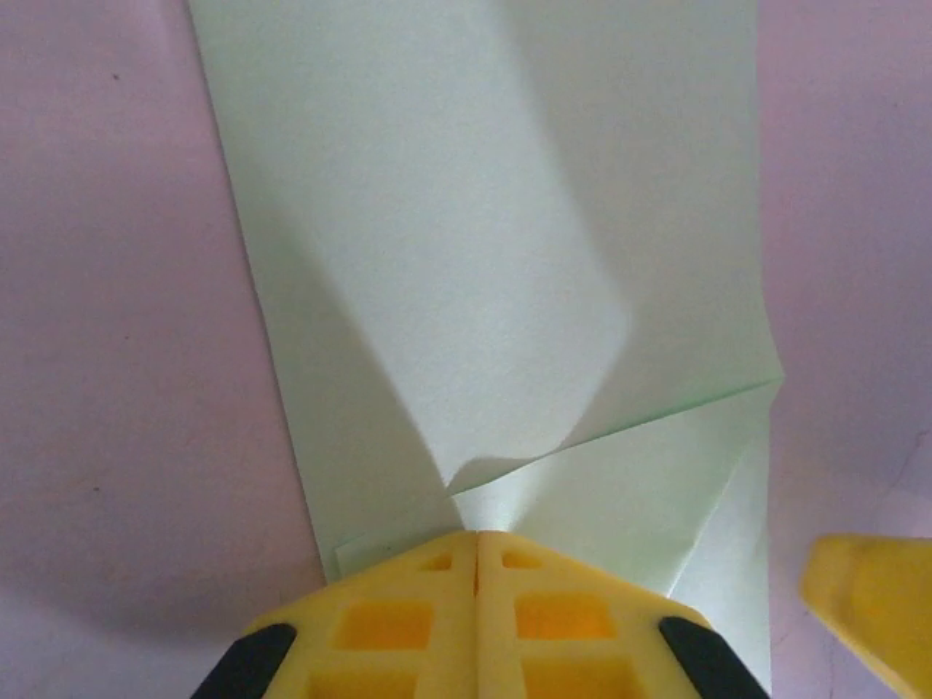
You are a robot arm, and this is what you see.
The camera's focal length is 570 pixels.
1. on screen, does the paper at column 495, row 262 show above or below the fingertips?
above
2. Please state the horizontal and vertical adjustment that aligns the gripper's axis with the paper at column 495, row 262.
0.3 centimeters to the right; 4.5 centimeters up
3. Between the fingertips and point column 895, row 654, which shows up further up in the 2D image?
the fingertips
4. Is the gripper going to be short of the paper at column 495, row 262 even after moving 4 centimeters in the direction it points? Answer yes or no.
no
